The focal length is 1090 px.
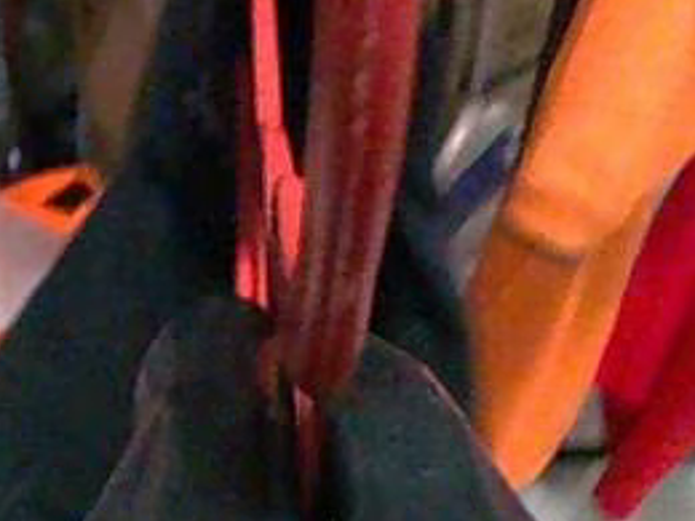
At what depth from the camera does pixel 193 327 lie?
8.4 centimetres

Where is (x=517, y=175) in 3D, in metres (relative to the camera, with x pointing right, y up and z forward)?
(0.076, 0.039, 0.506)

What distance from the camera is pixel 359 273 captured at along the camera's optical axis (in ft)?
0.22

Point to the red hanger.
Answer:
(351, 17)

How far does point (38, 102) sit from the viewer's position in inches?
37.19

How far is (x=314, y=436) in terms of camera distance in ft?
0.24

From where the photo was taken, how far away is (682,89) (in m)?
0.48

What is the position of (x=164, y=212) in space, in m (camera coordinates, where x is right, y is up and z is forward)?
(-0.024, 0.006, 0.137)

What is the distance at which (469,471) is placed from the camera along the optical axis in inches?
2.77

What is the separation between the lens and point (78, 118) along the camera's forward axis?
1.00 meters

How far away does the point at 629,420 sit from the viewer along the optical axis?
87.0 cm
